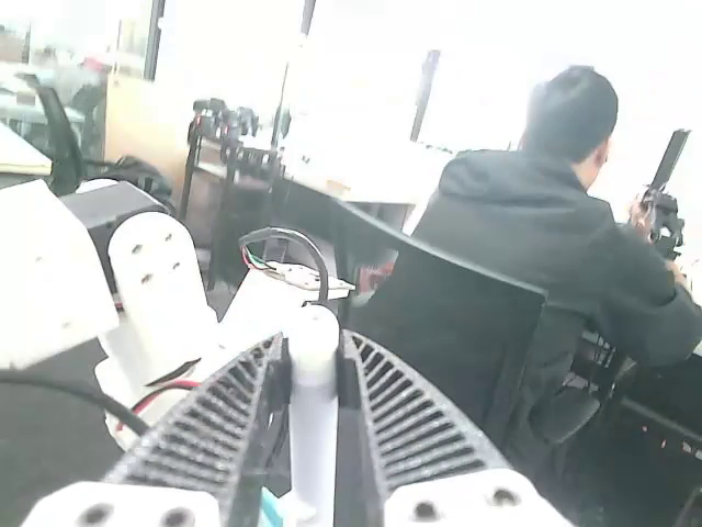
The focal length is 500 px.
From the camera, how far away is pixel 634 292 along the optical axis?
87.9 cm

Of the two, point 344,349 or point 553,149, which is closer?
point 344,349

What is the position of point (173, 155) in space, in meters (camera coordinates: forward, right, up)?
(2.591, -0.887, 0.538)

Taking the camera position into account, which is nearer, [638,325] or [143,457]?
[143,457]

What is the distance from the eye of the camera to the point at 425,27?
2813 millimetres

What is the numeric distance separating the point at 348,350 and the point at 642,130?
8.245 feet

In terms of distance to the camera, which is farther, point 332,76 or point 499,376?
point 332,76

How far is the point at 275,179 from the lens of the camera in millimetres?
2170

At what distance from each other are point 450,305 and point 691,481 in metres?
1.069

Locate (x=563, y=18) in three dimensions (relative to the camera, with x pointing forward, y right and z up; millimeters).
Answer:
(2365, 1036, 1141)

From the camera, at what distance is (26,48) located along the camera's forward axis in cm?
250.2

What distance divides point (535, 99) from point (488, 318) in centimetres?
50.1

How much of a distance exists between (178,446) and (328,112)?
3.142m

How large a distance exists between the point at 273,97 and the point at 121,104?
85.5 centimetres

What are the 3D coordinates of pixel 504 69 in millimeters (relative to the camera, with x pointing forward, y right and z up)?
(2563, 819, 971)

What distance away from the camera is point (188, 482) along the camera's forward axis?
82 mm

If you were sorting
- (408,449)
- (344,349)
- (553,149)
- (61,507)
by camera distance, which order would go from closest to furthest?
1. (61,507)
2. (408,449)
3. (344,349)
4. (553,149)

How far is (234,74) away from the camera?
2.953 m

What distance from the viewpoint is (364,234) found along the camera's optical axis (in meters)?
0.887

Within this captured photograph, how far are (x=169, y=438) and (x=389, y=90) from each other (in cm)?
306.5

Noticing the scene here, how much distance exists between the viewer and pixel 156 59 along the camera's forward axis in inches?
113.96

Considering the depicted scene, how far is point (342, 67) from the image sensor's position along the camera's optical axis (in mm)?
3101

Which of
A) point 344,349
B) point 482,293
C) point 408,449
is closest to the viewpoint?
point 408,449
